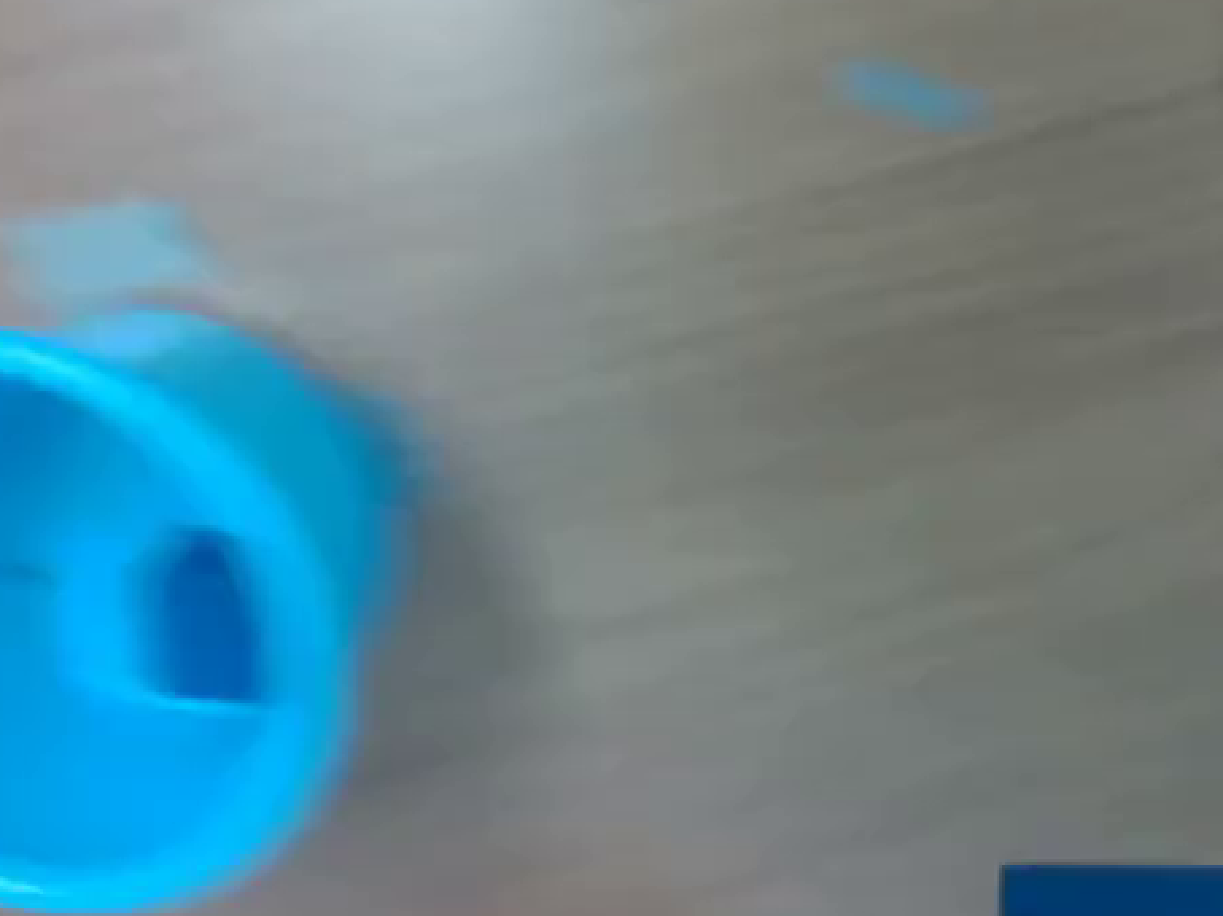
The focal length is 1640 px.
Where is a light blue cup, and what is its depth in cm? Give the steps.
Position in the image: (184, 505)
Edges: (181, 313), (181, 901)
Apparent size = 901 − 313 = 588 px
Real size ≈ 11.0 cm
Depth = focal length × real size / apparent size = 1640 × 11.0 / 588 = 30.7 cm
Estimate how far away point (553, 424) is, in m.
0.330
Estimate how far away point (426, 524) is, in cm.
33.7
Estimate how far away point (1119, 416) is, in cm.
32.7
